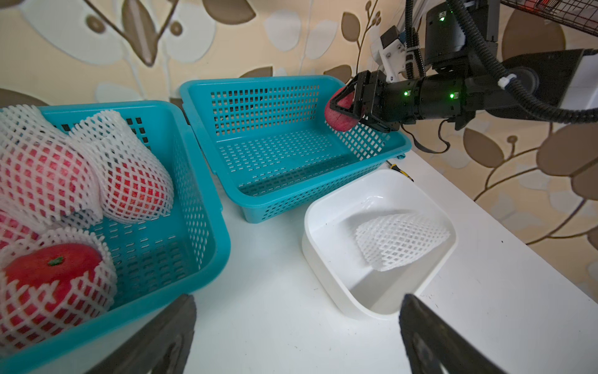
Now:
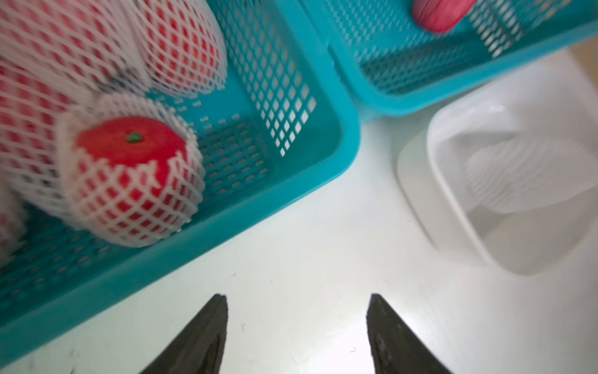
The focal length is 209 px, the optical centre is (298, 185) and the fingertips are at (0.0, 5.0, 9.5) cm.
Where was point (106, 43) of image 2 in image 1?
[71, 196]
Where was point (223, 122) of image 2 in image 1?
[160, 241]
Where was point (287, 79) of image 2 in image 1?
[197, 208]
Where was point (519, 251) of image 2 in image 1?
[393, 299]
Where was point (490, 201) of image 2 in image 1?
[374, 263]
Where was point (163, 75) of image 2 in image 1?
[114, 211]
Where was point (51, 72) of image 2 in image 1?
[23, 214]
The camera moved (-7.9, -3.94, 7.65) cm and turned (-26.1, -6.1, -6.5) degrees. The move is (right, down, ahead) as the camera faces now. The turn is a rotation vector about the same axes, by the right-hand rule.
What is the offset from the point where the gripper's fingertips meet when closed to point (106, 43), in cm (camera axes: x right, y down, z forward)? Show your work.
In image 1: (71, 196)
Lens distortion: small, but non-square pixels can throw off triangulation
Depth ≈ 13.4 cm
Right of the camera ≈ -12.4 cm
Down from the camera ≈ -8.6 cm
Offset = (right, down, depth) - fingertips = (-12.4, -8.6, 13.4) - (0.0, 5.0, 9.5) = (-12.4, -13.6, 3.9) cm
Would closing now pinch that exact spot? no
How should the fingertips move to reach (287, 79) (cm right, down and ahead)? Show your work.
In image 1: (197, 208)
Lens distortion: small
With the camera's turn undone = (197, 208) rotated by (26.1, 6.1, 6.5) degrees = (221, 100)
Disparity in x = 221 - 287 = -66 px
Pixels from centre = 221 - 298 = -77 px
Depth = (focal length × move right - pixels from centre × move ahead) / disparity = (209 × (-7.9) - (-77) × 7.65) / (-66) = (-1651.1 - (-589.05)) / (-66) = -1062.05 / (-66) = 16.1 cm
Right of the camera ≈ -0.8 cm
Down from the camera ≈ -7.7 cm
Offset = (right, down, depth) - fingertips = (-0.8, -7.7, 16.1) - (0.0, 5.0, 9.5) = (-0.8, -12.7, 6.6) cm
Would closing now pinch that exact spot? no
